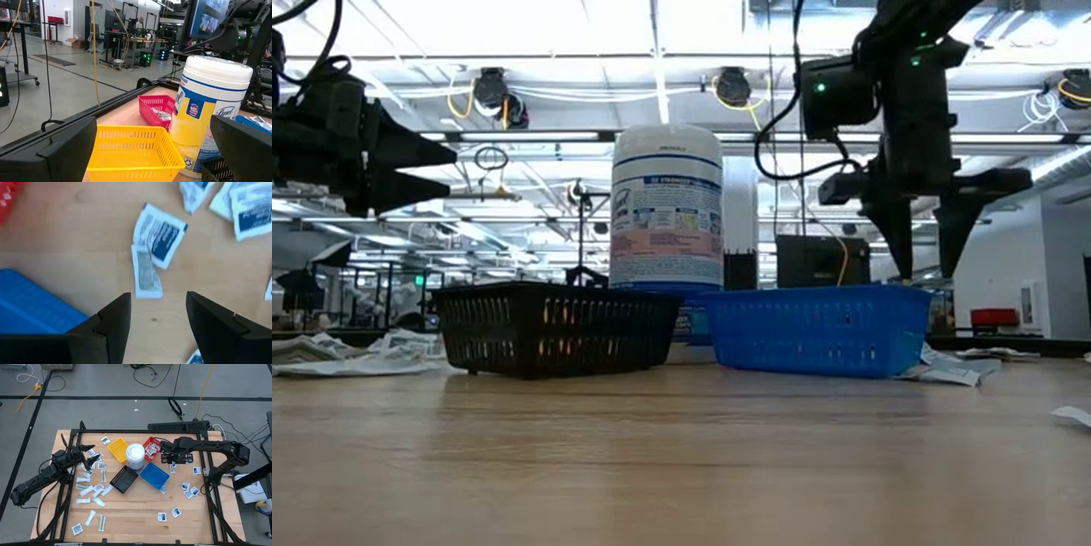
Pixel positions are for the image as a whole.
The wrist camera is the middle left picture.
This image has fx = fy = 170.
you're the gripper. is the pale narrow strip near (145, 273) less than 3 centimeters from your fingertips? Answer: no
